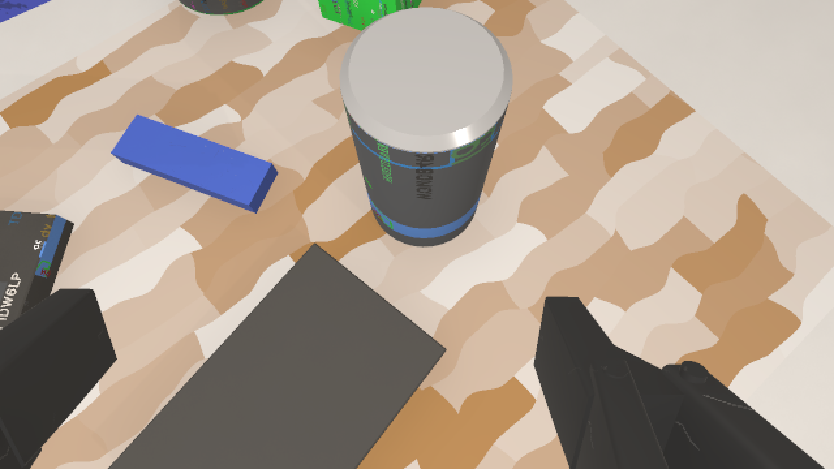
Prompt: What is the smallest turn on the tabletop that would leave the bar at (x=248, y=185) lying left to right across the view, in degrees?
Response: 21 degrees.

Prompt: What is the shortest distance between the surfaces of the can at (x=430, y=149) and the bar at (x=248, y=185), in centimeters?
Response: 6.1 cm.

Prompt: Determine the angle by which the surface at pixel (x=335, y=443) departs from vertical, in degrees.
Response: 90 degrees.

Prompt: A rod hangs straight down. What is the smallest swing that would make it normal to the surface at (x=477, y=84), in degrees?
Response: 0 degrees.

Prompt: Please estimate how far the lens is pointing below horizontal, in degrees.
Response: 71 degrees.

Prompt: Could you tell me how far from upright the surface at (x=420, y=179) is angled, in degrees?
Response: 0 degrees.

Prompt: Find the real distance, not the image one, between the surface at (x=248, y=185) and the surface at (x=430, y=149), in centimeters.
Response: 15.4 cm.

